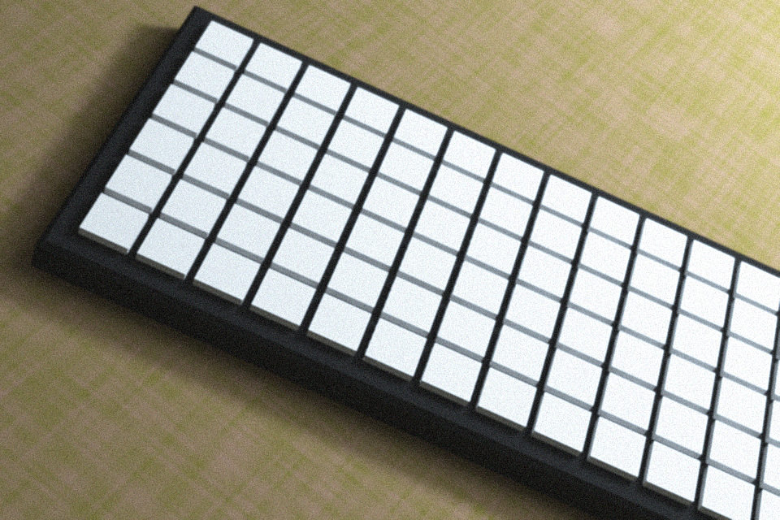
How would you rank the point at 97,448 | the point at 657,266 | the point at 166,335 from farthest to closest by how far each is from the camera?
the point at 657,266 > the point at 166,335 > the point at 97,448

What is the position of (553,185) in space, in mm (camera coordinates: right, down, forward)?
(58, -27, 513)

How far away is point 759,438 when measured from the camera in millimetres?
473

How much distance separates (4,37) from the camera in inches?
19.64

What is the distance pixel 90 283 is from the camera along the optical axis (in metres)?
0.438

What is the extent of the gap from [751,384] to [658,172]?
11.1 centimetres

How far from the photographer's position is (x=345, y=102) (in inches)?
20.12

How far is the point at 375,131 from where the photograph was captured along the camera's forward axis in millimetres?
504

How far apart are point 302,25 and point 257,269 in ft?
0.458

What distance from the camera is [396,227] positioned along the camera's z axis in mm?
479

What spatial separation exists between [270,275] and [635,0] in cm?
26.2

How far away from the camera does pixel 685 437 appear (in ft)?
1.505

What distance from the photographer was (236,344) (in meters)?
0.438

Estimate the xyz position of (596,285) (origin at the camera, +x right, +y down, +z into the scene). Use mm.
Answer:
(70, 9, 489)

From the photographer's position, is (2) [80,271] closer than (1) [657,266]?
Yes

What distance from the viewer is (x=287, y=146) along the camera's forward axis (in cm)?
48.4

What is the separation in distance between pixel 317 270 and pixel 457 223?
0.058 metres

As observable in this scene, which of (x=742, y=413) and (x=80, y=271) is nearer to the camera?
(x=80, y=271)

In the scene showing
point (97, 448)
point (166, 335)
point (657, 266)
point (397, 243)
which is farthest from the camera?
point (657, 266)

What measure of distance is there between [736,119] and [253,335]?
0.857ft

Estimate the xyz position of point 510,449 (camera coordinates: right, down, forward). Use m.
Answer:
(0.037, 0.058, 0.438)

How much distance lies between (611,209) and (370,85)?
0.320 feet

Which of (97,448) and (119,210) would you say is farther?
(119,210)
